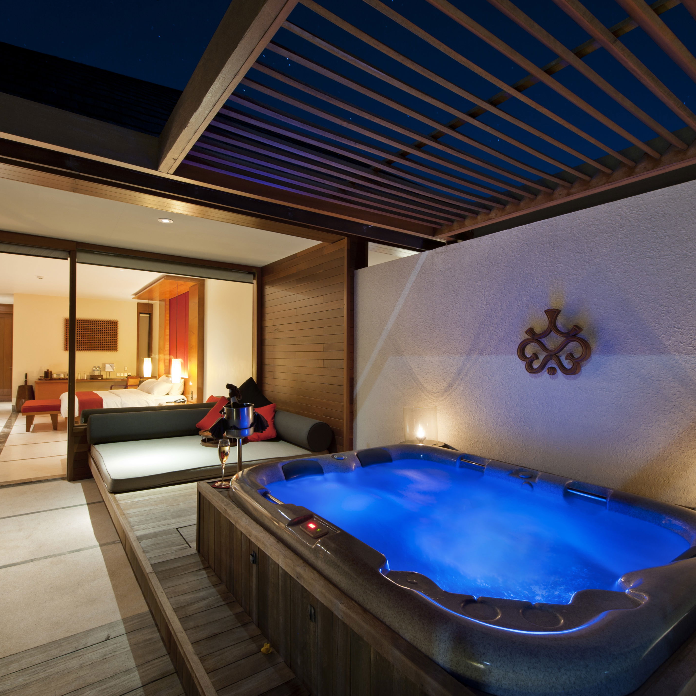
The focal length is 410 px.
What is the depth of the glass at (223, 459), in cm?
220.8
